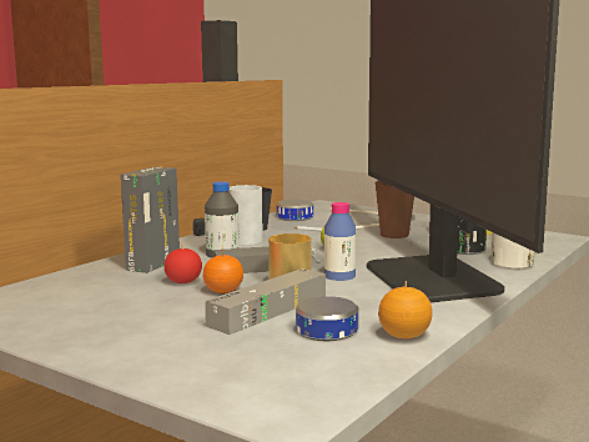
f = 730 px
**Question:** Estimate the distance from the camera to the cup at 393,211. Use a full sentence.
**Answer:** The cup at 393,211 sits 1.45 m from the camera.

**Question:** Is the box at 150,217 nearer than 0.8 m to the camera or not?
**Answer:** no

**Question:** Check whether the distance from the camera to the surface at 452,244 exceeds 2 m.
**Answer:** no

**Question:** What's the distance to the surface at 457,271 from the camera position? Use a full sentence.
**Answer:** In camera coordinates, the surface at 457,271 has a depth of 1.21 m.

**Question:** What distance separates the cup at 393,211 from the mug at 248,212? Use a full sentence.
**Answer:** The cup at 393,211 and the mug at 248,212 are 0.29 m apart.

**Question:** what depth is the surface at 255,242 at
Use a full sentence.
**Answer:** Seen from the camera, the surface at 255,242 lies at a depth of 1.44 m.

